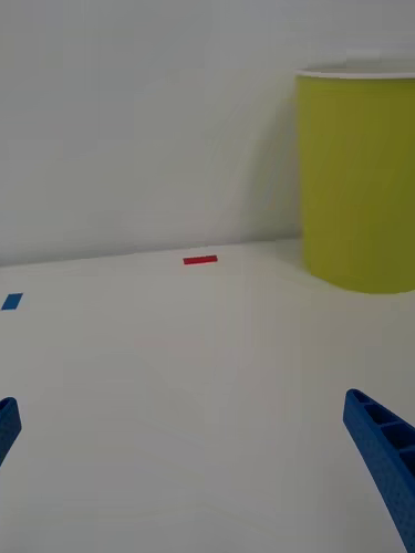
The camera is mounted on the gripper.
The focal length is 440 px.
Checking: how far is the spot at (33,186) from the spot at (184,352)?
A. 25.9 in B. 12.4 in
B
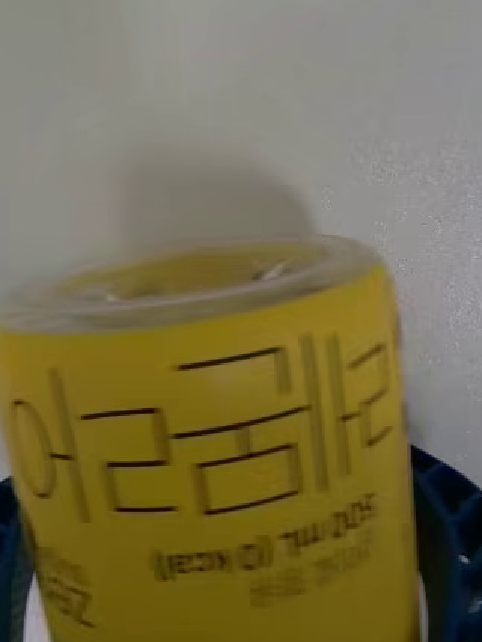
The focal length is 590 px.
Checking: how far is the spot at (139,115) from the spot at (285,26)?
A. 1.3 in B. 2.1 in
A
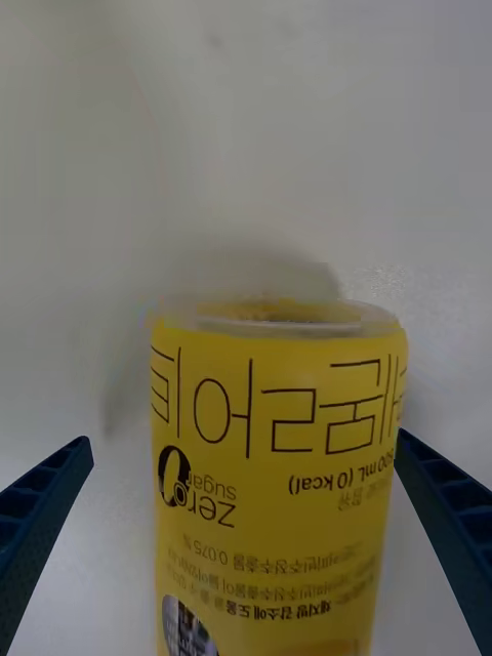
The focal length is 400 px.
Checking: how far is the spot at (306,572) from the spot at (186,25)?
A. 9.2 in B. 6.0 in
B
